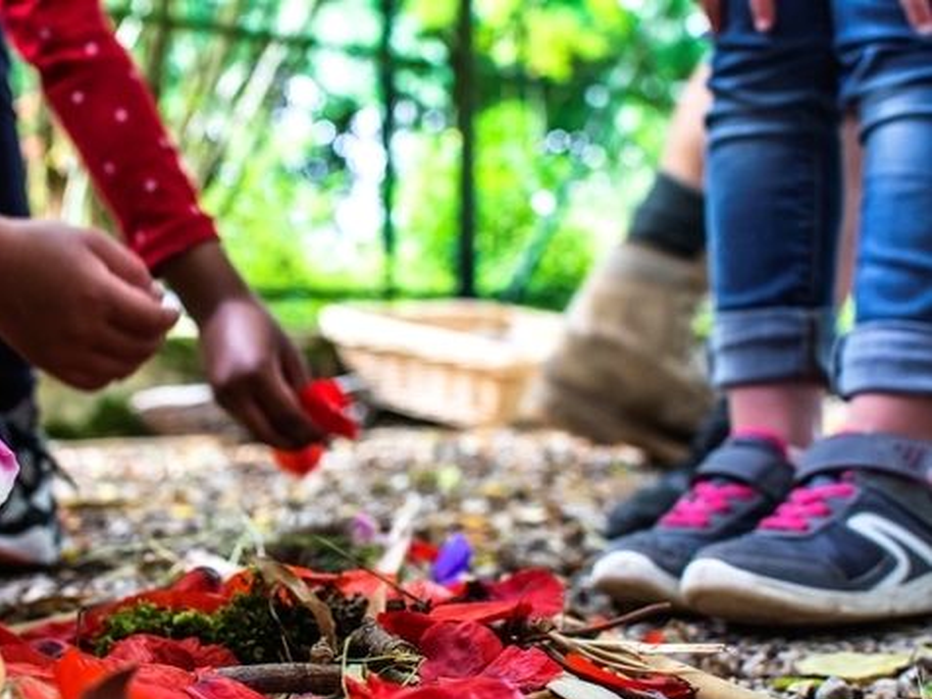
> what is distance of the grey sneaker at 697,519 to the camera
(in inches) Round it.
Somewhere near 52 in.
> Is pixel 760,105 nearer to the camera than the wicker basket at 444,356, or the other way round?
Pixel 760,105, by the look of it.
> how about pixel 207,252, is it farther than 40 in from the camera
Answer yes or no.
Yes.
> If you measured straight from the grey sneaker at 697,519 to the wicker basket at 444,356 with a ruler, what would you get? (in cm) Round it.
My estimate is 124 cm.
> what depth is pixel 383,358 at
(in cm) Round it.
Approximately 265 cm.
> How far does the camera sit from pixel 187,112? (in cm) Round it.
The depth is 312 cm.
